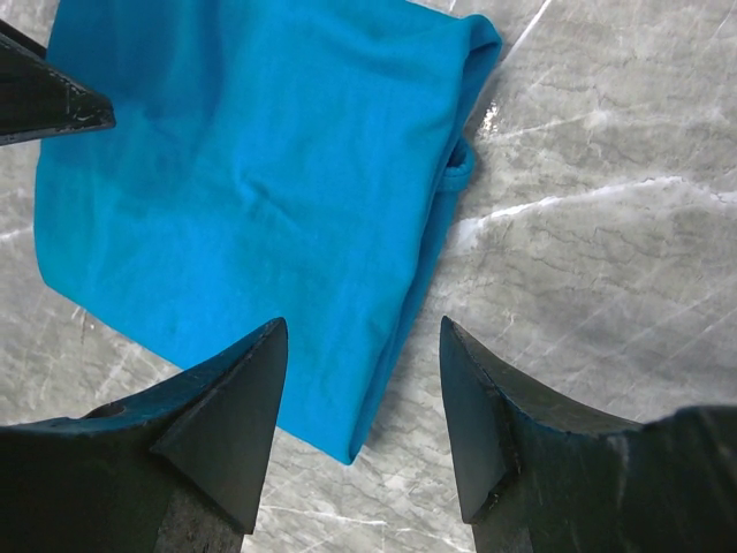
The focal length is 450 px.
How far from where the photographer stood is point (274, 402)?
13.0cm

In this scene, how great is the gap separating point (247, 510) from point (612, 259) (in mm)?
153

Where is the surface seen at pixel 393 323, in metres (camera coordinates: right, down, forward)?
(0.007, 0.021, 0.197)

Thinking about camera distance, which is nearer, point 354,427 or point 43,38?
point 354,427

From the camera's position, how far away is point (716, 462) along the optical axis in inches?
1.26

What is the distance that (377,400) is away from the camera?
217 millimetres

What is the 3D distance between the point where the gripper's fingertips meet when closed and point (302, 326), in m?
0.066

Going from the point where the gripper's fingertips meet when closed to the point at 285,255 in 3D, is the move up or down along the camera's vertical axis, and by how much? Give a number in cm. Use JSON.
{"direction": "up", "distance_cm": 2.7}

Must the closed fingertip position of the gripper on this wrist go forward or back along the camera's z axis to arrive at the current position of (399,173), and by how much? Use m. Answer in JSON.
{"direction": "forward", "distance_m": 0.033}

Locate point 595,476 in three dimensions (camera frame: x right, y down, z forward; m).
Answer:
(0.023, 0.022, 0.048)

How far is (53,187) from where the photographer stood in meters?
0.261

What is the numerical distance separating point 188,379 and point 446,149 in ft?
0.406

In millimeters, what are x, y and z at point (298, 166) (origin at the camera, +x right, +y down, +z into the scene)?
(-36, -49, 208)

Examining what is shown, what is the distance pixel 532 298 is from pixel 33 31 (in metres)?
0.342

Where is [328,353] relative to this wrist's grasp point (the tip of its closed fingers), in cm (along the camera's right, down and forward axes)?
(-1.7, 1.7, 5.5)

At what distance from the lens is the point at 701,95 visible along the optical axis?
152 mm

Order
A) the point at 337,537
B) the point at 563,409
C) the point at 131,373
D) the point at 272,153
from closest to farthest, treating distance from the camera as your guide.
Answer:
1. the point at 563,409
2. the point at 272,153
3. the point at 337,537
4. the point at 131,373

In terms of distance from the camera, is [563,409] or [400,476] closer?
[563,409]

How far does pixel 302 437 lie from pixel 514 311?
121mm

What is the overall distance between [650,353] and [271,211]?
0.172 metres

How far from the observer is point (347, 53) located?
0.628 ft

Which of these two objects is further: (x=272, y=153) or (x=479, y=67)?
(x=272, y=153)

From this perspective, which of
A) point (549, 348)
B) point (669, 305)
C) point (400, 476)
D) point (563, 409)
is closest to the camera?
point (563, 409)

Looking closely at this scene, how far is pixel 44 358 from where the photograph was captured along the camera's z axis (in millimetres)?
364

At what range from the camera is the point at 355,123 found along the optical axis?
7.64 inches

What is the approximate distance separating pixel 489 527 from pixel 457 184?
0.130 metres

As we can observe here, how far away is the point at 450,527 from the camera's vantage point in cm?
23.3
